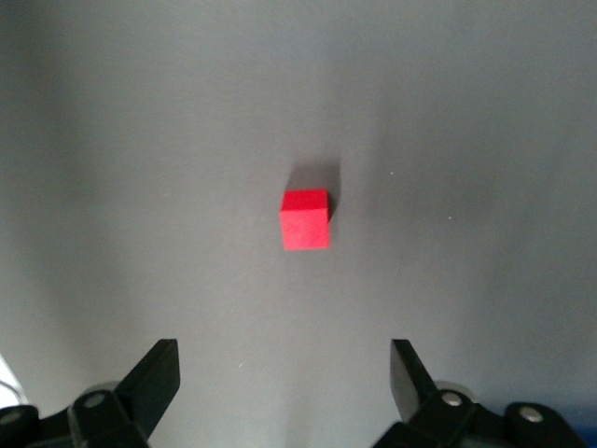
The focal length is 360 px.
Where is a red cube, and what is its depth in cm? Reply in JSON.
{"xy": [305, 210], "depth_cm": 25.7}
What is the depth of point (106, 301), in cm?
37.5
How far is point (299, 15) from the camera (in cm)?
23.0
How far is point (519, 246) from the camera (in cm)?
31.1
